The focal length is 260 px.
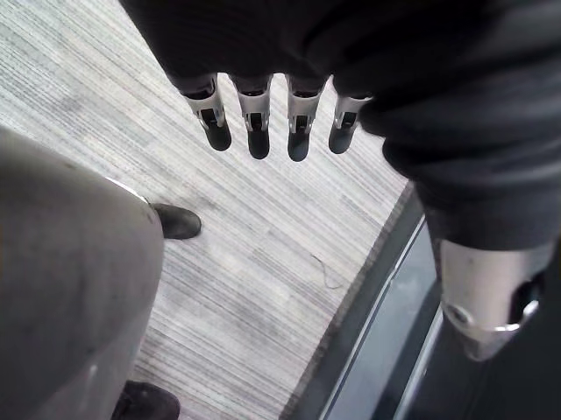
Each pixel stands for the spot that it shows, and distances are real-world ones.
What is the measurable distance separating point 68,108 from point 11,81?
0.339 ft

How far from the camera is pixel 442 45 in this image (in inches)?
1.80

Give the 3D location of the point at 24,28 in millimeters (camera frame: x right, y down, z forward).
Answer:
(-495, -357, 484)

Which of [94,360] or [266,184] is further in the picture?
[266,184]

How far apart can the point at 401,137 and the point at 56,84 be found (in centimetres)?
67.4

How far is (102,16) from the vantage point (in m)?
0.527

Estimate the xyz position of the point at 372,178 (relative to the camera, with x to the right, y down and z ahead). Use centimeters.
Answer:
(21.3, -9.9, 67.5)

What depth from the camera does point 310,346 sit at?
0.593 m

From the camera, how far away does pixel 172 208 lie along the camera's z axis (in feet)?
1.703

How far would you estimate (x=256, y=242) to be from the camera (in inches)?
22.77

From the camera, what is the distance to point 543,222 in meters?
0.059

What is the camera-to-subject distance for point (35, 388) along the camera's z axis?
108 mm

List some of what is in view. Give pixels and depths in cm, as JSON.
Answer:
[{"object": "striped floor", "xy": [262, 263], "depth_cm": 57.8}]

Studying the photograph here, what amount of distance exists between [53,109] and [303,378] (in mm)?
733

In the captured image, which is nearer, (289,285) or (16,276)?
(16,276)

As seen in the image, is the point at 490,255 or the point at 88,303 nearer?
the point at 490,255

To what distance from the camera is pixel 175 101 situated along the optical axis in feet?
1.820

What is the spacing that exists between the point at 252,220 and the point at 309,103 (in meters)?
0.459
